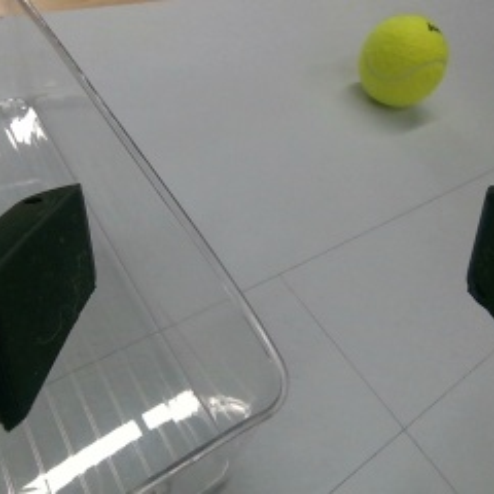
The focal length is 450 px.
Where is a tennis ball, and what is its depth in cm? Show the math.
Location: (402, 56)
Edges: (373, 30), (432, 90)
Apparent size = sqrt((432 - 373)**2 + (90 - 30)**2) = 84 px
Real size ~ 6.3 cm
Distance from the camera = focal length * real size / apparent size = 450 * 6.3 / 84 = 33.8 cm
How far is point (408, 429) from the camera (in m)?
0.189
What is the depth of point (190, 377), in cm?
18.3
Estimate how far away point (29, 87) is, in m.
0.283
